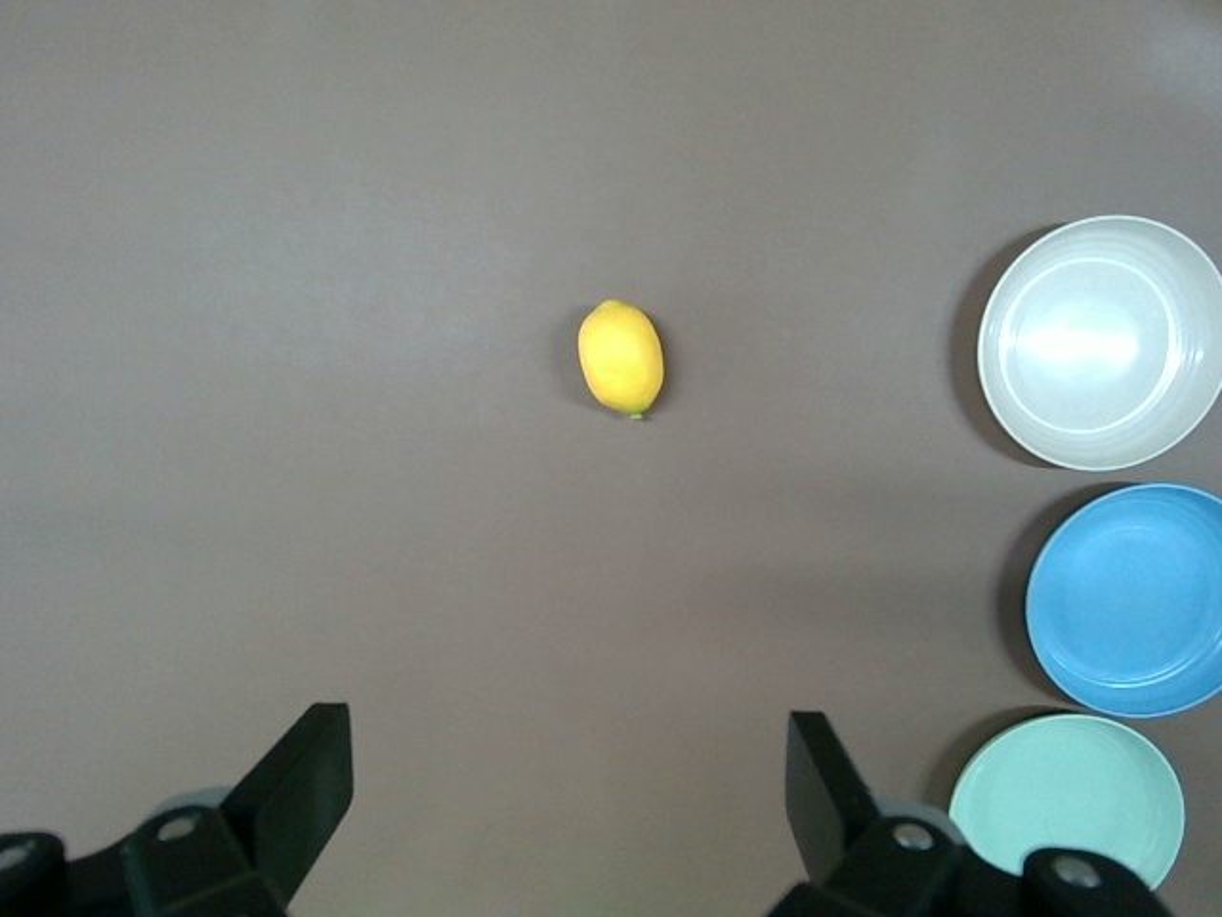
Do you know how wide the yellow lemon is (cm)?
6.3 centimeters
How far apart, point to point, are the blue plate at [1131, 598] and the yellow lemon at [619, 358] (cm)?
47.6 centimeters
what's the real distance the beige plate at [1102, 341] to the pale green plate at [1066, 797]
Measure in cm.
39.4 centimeters
distance from camera to the yellow lemon (cm)?
54.6 centimeters
